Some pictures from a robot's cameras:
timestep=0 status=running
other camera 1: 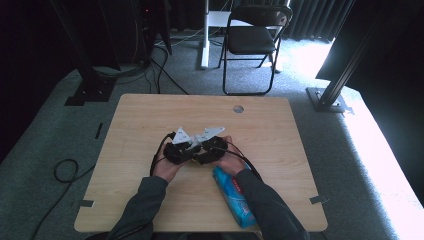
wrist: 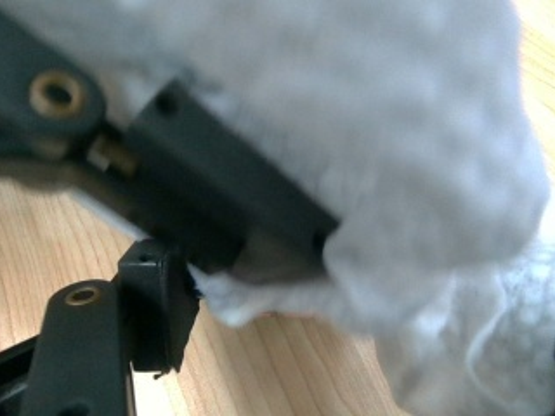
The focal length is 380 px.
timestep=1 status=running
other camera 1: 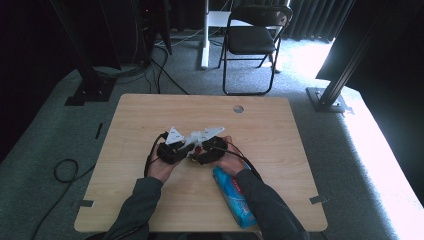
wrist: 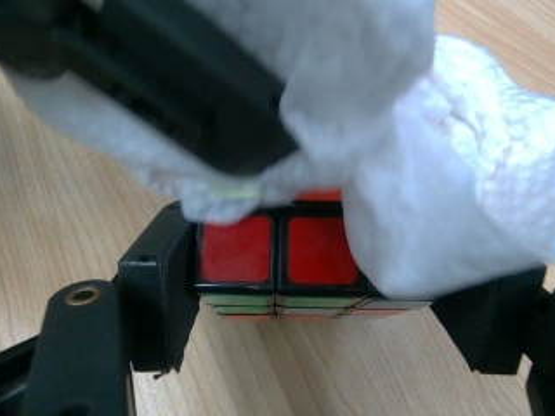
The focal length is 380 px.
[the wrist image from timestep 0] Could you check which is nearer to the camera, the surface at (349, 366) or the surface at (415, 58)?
The surface at (415, 58).

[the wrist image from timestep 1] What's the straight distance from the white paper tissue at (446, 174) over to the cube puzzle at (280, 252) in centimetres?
3.9 cm.

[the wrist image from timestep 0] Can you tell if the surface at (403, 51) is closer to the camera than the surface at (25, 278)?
Yes.

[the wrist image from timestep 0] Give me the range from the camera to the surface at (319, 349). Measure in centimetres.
15.6 cm.

